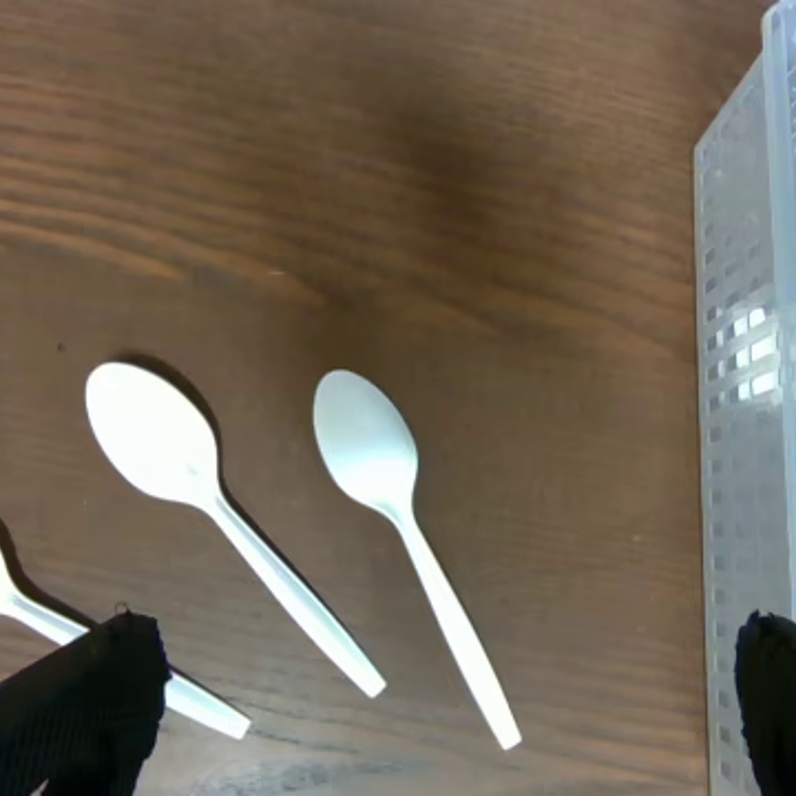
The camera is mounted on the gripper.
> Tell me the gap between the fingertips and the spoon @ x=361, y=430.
21.0 cm.
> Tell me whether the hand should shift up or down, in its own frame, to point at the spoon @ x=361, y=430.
Down.
